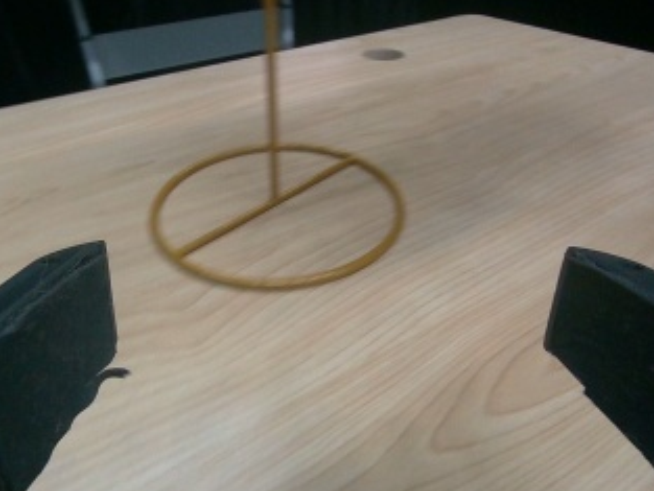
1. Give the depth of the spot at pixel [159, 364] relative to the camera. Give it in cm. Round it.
19cm
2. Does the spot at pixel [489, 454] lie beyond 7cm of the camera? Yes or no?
yes
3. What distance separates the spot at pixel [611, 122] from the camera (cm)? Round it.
40cm
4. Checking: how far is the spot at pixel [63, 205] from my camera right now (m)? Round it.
0.29m
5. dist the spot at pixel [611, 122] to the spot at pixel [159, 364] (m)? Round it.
0.40m
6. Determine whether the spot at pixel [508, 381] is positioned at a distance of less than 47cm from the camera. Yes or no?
yes
